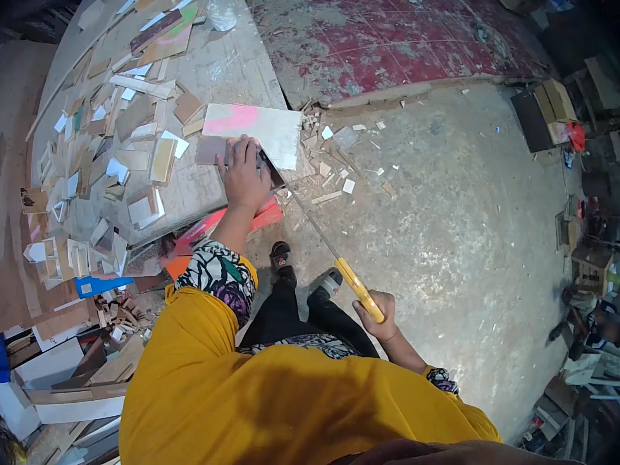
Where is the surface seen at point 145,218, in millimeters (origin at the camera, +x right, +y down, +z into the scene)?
(-387, -38, 465)

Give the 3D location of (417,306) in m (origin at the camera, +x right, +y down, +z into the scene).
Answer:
(0.628, 0.424, 1.242)

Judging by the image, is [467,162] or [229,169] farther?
[467,162]

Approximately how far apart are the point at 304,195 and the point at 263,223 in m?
0.363

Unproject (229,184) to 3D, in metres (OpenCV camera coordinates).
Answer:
(-0.162, -0.097, 0.457)

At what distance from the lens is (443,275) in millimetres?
1231

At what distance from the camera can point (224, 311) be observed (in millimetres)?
295

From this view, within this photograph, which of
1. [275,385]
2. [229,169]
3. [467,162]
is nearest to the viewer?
[275,385]

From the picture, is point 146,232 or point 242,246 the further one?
point 146,232

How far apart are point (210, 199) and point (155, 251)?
28.2 cm

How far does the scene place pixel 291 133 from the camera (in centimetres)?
48.1

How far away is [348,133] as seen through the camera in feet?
3.849

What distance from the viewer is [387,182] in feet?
3.907

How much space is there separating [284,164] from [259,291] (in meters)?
0.957

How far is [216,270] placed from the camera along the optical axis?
33.2 centimetres

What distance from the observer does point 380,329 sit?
1.311 feet

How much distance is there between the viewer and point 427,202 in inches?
47.21

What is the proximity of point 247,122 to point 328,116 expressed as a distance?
78.9 cm

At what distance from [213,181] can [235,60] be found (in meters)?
0.324

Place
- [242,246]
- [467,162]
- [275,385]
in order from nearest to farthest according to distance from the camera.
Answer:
1. [275,385]
2. [242,246]
3. [467,162]

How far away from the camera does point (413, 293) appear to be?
1240 mm

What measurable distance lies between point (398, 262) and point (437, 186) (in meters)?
0.482

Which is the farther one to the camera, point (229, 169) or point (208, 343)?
point (229, 169)
